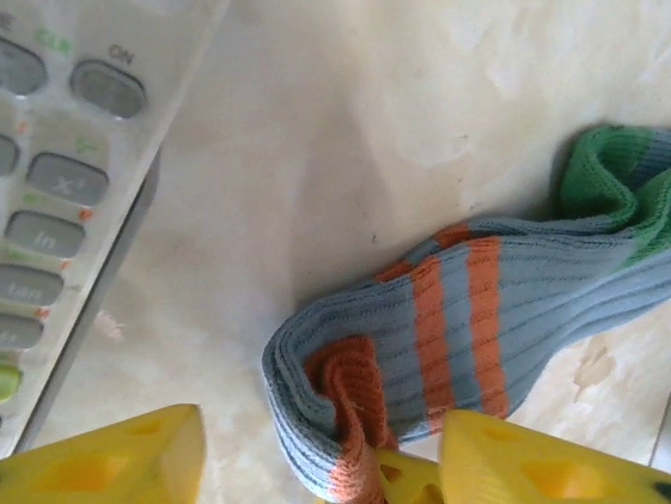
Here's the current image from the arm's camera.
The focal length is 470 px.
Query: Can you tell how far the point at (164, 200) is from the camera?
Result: 8.8 cm
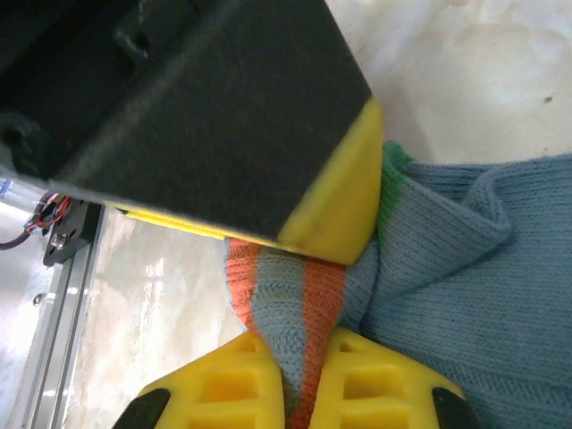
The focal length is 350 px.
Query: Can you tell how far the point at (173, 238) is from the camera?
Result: 19.6 cm
